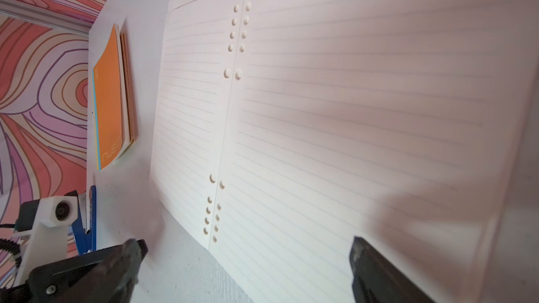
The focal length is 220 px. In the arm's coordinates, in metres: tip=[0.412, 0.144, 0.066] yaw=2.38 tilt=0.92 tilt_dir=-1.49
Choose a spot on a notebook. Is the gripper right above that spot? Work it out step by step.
Notebook: at (352, 54)
Where the gripper would land: (308, 223)
Offset right in the image ≈ 0.030 m
Offset up in the image ≈ 0.090 m
Image right, in the arm's axes = (cos(yaw), sin(yaw)) = (cos(2.38), sin(2.38)) = (-0.724, 0.690)
Image up, in the arm's axes = (-sin(yaw), cos(yaw)) = (-0.690, -0.724)
Move = offset right × image right + offset up × image up = 0.030 × (-0.724, 0.690) + 0.090 × (-0.690, -0.724) = (-0.084, -0.044) m
New position = tip + move = (0.412, 0.144) + (-0.084, -0.044) = (0.328, 0.100) m
Length of the move = √((-0.084)² + (-0.044)²) = 0.095 m
Lined up (within 0.02 m)? 0.095 ≥ 0.02, so no
